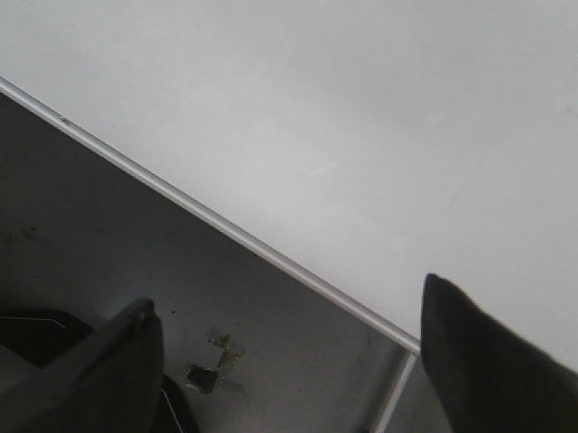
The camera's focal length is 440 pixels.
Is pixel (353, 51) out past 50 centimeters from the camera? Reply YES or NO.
NO
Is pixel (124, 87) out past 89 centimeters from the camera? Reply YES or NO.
NO
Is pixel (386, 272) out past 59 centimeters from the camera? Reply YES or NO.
NO
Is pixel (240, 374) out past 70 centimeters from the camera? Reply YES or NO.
YES
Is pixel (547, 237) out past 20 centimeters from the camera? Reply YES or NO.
YES
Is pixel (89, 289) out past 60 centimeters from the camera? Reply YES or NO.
YES
